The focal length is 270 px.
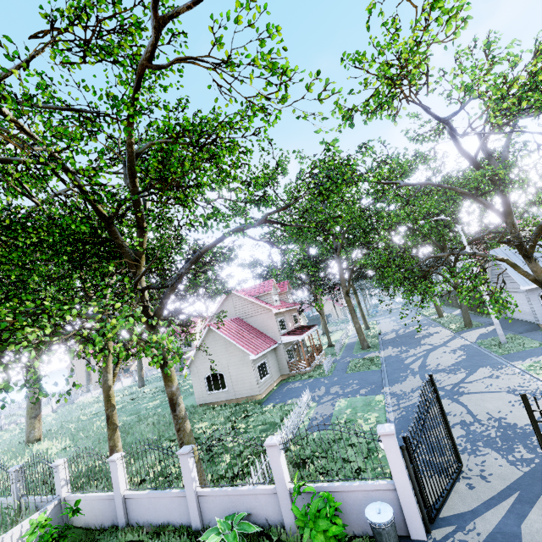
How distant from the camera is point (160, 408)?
26.6m

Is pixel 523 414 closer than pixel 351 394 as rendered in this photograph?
Yes

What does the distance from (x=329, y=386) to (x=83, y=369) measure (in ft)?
219

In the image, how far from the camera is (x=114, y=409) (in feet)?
43.3

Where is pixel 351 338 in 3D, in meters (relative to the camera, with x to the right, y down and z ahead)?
(11.64, 9.69, 39.00)

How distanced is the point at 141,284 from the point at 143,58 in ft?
25.6

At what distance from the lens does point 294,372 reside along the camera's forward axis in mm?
25172

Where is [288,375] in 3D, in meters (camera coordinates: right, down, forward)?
(1.62, 9.75, 25.27)

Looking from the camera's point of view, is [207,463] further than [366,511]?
Yes

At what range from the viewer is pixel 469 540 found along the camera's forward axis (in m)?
6.27

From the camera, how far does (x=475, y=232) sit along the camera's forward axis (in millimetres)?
12016

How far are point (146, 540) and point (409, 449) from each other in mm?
9053

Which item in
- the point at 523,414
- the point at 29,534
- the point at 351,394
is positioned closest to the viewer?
the point at 29,534

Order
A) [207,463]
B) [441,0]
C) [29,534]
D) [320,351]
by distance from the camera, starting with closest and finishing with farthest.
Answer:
[441,0] < [29,534] < [207,463] < [320,351]

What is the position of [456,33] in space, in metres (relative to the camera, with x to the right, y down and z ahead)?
(4.31, -5.51, 6.28)

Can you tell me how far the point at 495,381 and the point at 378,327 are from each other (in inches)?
1207

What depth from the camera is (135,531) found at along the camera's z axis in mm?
9539

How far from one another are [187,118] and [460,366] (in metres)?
20.2

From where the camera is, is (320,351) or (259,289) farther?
(320,351)

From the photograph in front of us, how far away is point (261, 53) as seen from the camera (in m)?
7.62

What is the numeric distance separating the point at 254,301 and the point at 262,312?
1378mm

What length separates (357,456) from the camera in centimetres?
1075

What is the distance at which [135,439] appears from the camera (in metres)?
18.4
